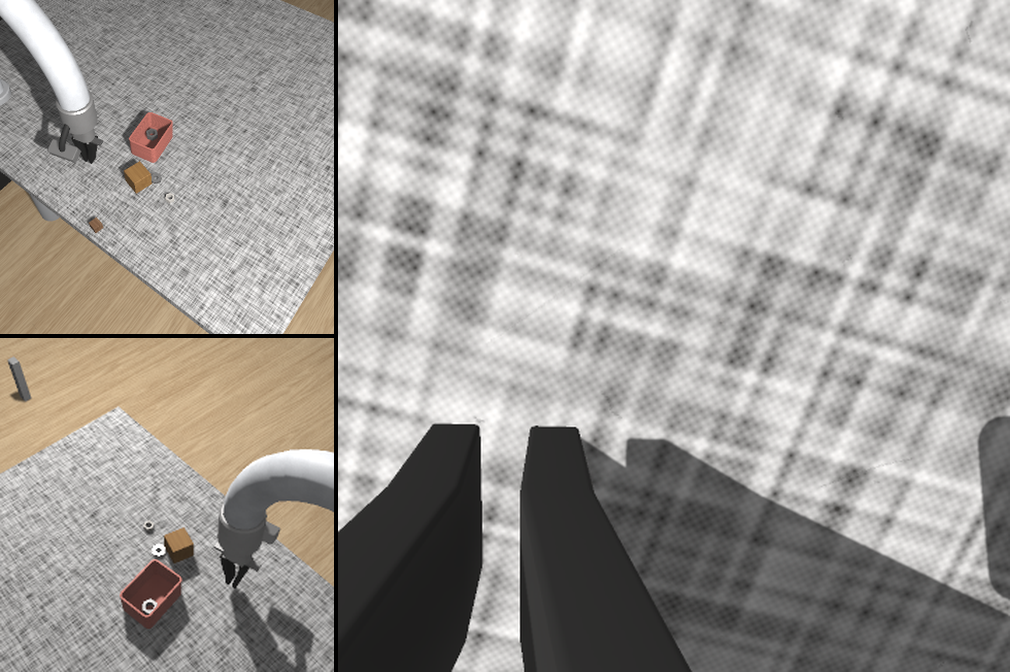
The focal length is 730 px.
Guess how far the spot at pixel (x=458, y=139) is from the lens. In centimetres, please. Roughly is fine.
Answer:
10 centimeters.
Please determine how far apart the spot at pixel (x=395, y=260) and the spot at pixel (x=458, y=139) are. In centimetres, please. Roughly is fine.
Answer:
2 centimeters.
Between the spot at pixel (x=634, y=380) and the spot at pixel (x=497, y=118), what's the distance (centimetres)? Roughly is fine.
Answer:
5 centimeters.
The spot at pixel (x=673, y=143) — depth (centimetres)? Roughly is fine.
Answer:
11 centimeters.
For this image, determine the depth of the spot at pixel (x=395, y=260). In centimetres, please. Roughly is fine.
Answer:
11 centimeters.
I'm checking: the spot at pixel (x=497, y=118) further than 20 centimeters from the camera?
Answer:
No.
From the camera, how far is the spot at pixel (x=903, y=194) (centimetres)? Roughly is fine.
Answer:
12 centimeters.
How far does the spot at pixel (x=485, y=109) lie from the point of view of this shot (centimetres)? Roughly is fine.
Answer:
10 centimeters.
